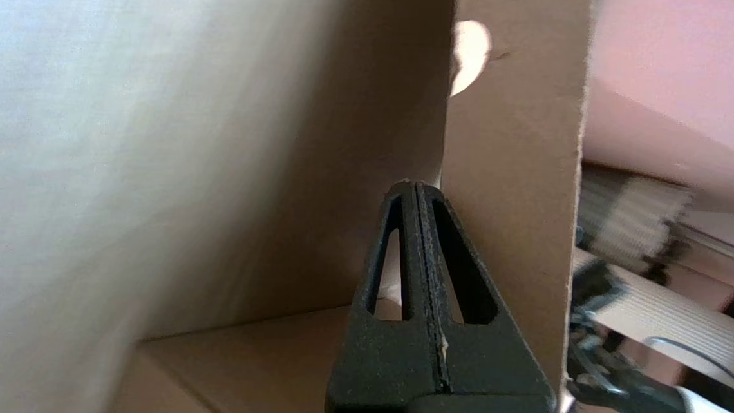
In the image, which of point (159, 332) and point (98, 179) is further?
point (159, 332)

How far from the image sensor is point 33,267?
132 millimetres

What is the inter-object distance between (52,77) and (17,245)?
5.1 centimetres

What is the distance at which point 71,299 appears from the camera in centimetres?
14.9

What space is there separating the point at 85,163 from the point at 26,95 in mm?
26

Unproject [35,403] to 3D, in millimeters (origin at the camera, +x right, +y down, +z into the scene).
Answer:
(-120, 72, 152)

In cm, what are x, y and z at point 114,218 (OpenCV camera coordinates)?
(-9.0, 0.4, 15.1)

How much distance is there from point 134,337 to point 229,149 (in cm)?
9.2

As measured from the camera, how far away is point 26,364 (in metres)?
0.143

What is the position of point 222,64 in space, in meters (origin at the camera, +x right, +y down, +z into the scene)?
(-0.056, -0.055, 0.163)

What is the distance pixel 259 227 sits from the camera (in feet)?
0.741

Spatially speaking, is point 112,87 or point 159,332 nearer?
point 112,87

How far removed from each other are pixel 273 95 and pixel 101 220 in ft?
0.287

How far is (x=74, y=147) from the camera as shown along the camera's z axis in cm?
12.9

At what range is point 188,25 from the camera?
14.6cm

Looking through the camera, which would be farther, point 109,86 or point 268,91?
point 268,91

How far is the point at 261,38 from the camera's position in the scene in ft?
0.567

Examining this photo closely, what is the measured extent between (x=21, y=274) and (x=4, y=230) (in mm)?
17

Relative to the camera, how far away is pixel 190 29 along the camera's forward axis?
0.147m

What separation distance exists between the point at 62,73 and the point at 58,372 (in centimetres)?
10.9

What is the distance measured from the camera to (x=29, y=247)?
0.129m
